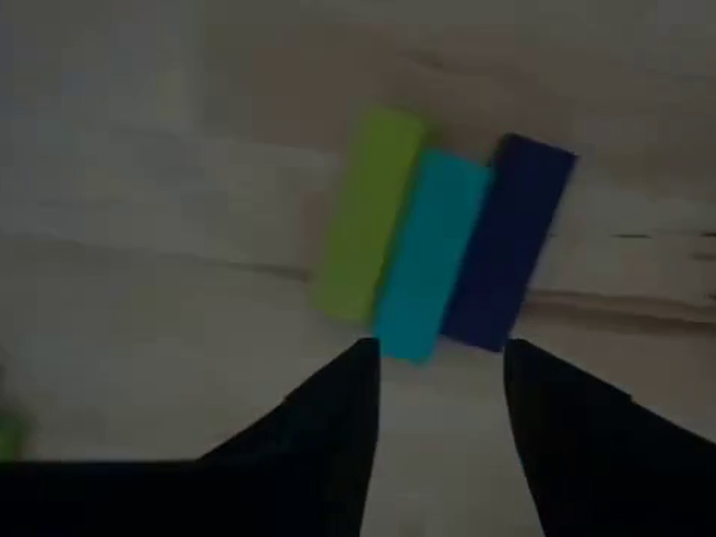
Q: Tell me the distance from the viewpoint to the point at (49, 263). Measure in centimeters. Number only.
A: 20.6
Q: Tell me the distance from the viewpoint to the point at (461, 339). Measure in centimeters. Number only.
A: 17.5
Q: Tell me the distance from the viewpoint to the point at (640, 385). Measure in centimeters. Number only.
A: 18.4
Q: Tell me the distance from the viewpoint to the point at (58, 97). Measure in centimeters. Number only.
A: 18.7
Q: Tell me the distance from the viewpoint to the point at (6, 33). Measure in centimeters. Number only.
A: 18.4
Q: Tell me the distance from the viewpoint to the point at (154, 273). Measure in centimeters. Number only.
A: 20.0
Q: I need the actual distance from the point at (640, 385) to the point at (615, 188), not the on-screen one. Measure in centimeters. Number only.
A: 8.0
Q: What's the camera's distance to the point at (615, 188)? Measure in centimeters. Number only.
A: 16.7
